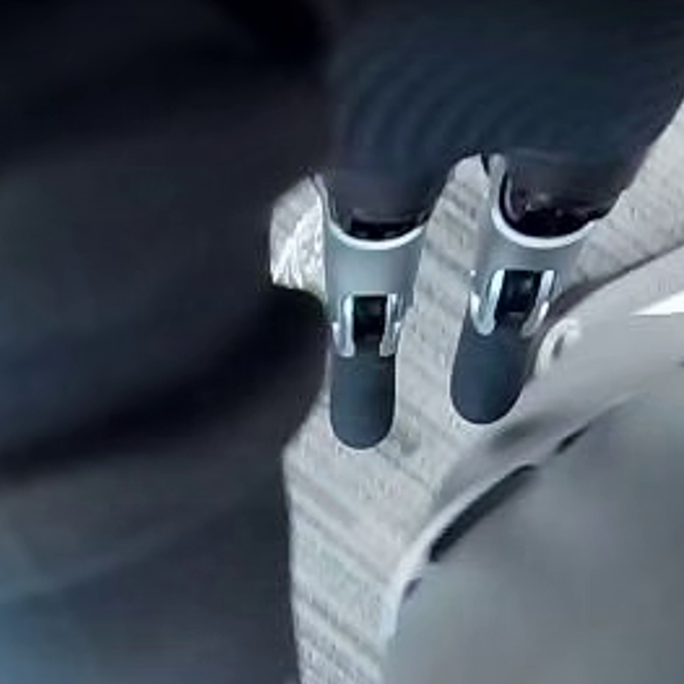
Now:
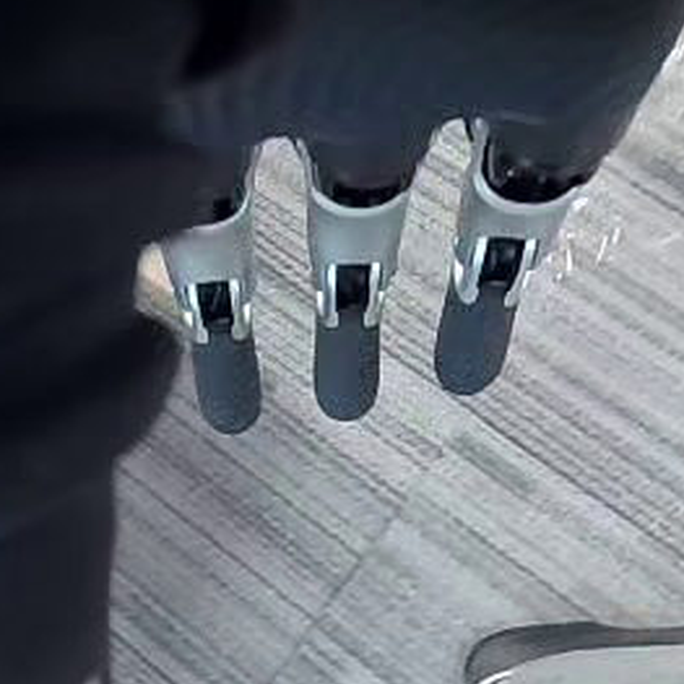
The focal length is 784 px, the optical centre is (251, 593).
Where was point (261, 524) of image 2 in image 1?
out of view
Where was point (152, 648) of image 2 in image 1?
out of view
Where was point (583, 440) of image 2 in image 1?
hidden
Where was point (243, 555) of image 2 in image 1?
out of view
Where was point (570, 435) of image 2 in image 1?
hidden
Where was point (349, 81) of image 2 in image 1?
on the gripper
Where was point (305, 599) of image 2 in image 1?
out of view
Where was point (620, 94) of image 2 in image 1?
on the gripper
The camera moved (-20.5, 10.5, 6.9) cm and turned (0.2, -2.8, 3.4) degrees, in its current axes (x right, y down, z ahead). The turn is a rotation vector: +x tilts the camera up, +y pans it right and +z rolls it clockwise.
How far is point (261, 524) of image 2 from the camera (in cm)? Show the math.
Match in image 1: out of view, so can't triangulate
Estimated depth ≈ 58.8 cm
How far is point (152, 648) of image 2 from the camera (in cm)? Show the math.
Match in image 1: out of view, so can't triangulate
Estimated depth ≈ 62.5 cm
